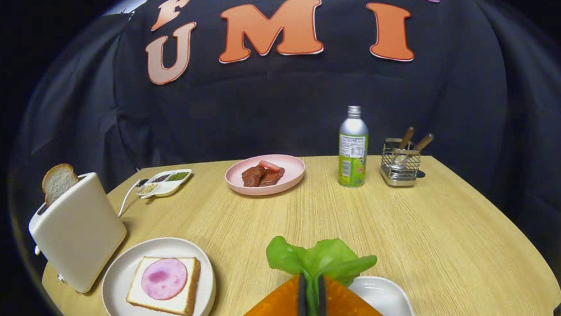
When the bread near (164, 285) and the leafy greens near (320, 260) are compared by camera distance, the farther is the bread.
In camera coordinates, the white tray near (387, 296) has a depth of 0.16m.
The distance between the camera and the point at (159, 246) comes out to 0.28m.
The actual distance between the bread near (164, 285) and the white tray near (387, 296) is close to 0.28m.
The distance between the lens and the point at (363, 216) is 0.35m.
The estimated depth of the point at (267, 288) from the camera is 0.21m.
